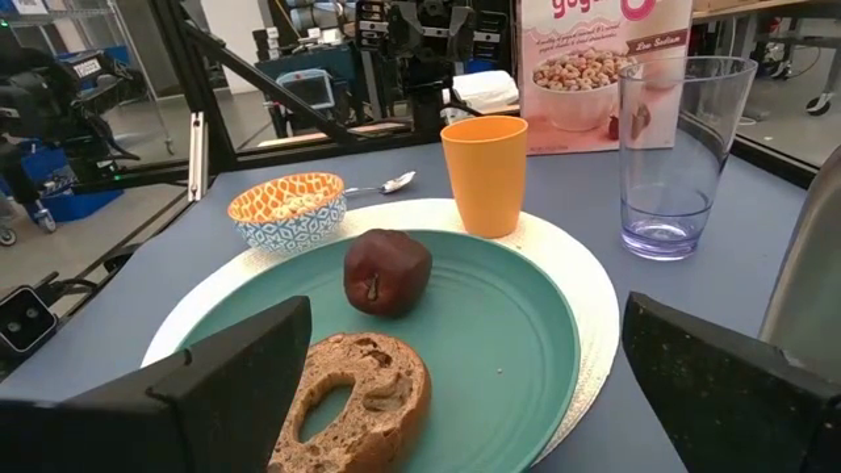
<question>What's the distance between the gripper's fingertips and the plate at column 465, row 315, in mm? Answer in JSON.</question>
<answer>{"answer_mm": 207}</answer>
